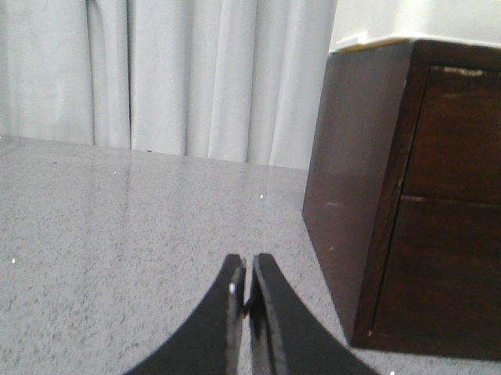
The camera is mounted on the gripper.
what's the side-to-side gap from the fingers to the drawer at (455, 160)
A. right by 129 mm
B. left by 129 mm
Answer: A
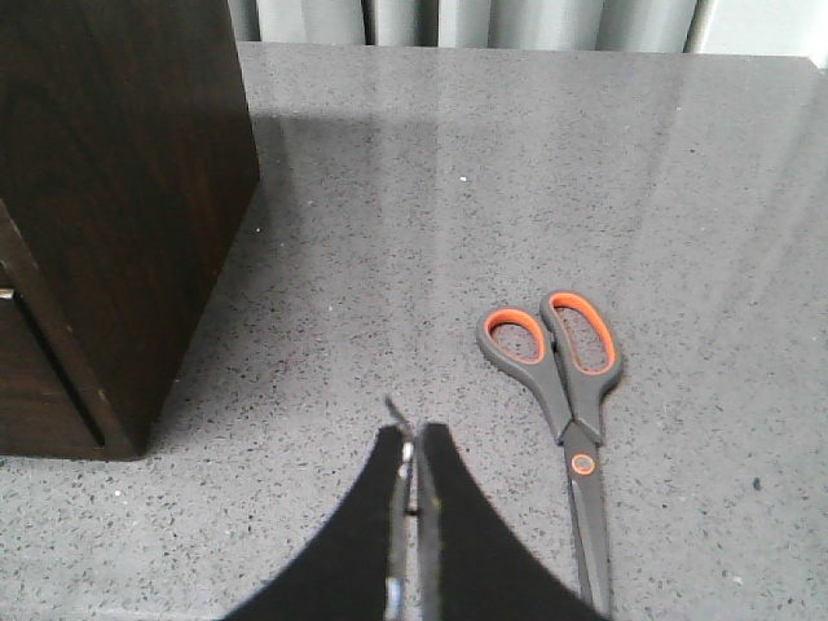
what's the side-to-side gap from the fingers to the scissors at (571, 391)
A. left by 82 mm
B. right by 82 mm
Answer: B
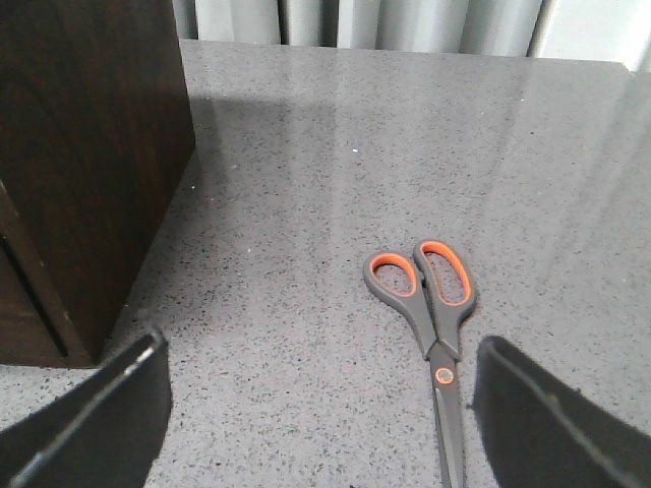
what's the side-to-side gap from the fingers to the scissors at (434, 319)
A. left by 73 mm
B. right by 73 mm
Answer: B
